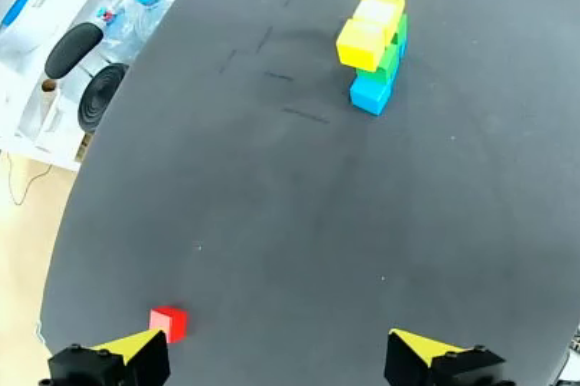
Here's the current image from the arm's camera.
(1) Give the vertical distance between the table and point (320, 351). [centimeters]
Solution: 0.0 cm
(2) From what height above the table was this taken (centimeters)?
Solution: 27.8 cm
